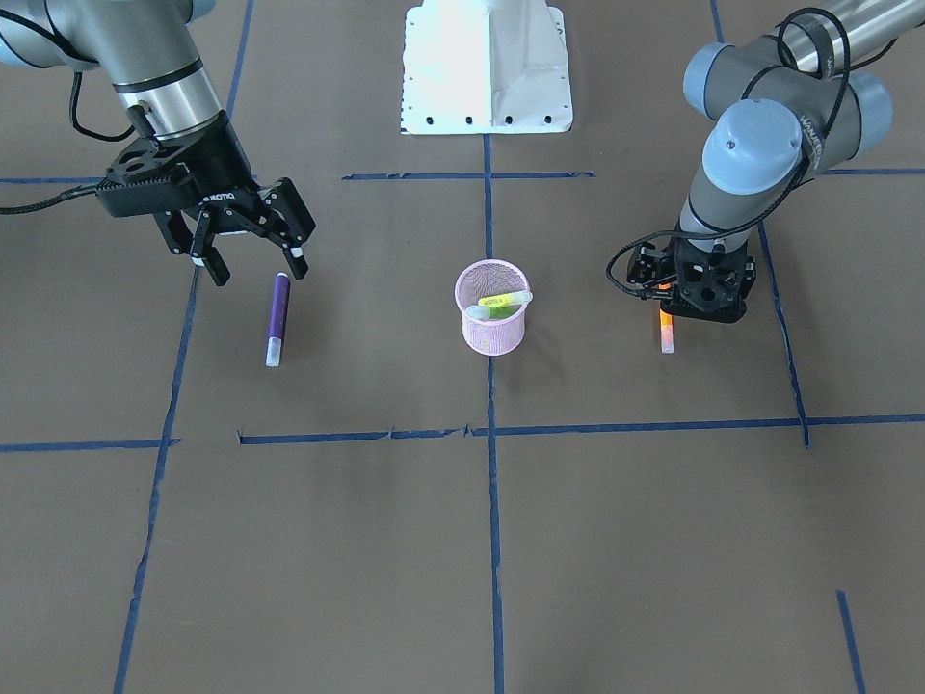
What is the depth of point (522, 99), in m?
1.03
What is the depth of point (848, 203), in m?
1.01
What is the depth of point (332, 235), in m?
0.94
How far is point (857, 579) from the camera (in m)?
0.78
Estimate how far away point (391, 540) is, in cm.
77.7
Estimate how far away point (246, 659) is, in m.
0.72
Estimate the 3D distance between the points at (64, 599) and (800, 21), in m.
1.02
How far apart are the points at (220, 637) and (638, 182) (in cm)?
80.7
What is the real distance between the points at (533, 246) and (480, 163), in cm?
16.7
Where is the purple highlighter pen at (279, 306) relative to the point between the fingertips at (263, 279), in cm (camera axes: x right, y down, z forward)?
-4.9, 1.8, 17.1
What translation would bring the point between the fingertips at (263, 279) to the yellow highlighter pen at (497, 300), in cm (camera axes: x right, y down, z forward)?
24.2, 1.2, 13.1
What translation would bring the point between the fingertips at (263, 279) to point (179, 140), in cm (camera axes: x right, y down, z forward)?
-1.4, -10.3, -14.1
